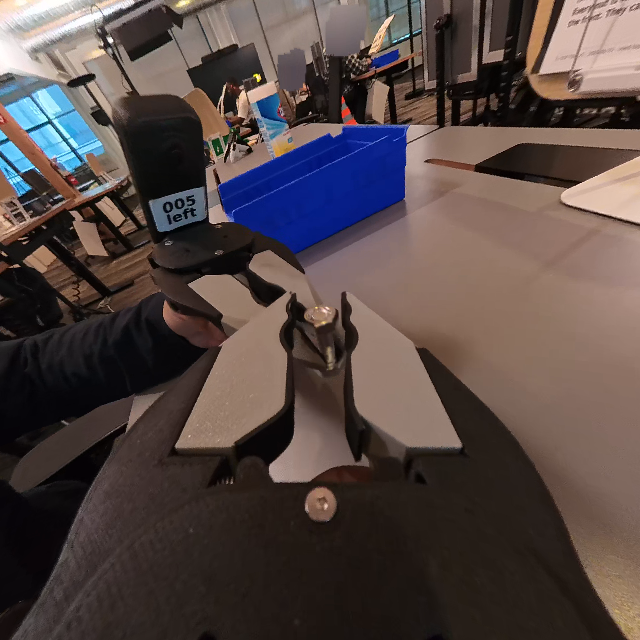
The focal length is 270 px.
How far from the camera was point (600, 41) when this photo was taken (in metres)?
0.217

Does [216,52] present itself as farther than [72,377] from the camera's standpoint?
Yes

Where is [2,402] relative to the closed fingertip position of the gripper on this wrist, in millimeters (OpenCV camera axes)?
(-323, 98, 121)

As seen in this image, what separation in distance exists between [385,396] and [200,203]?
202 mm

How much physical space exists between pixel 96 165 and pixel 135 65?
2.720m

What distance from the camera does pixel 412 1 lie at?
4.704 meters

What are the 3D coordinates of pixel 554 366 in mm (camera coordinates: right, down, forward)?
(166, 33, 190)

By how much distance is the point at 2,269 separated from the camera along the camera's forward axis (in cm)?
142.2

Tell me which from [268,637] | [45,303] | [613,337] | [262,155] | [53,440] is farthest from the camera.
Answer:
[45,303]

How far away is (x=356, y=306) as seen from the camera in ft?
0.389

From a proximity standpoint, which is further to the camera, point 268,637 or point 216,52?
point 216,52

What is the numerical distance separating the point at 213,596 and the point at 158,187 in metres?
0.206

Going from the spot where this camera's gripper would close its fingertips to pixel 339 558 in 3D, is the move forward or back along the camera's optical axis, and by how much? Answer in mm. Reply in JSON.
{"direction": "back", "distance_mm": 109}

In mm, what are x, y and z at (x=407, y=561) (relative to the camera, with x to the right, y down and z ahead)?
(14, 39, 43)

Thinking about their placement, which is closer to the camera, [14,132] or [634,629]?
[634,629]

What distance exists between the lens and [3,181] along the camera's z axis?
5.793 feet

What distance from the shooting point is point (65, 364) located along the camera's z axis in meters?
0.286

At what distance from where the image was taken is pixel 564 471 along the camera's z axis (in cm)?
14.9

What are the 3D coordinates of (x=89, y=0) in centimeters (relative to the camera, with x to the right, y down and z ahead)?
(-326.2, -451.1, 379.5)

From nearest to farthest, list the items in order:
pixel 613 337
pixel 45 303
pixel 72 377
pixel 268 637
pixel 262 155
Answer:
pixel 268 637 → pixel 613 337 → pixel 72 377 → pixel 262 155 → pixel 45 303

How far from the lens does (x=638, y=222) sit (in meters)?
0.255

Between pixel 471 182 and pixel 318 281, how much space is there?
11.77 inches

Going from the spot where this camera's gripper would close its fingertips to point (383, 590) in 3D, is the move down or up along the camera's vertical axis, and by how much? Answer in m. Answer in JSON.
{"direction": "down", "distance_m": 0.055}

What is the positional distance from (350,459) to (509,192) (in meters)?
0.405

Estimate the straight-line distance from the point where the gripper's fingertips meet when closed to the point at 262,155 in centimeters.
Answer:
136.7

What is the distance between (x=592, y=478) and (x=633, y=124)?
8.130 feet

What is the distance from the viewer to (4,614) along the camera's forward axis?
21.5 cm
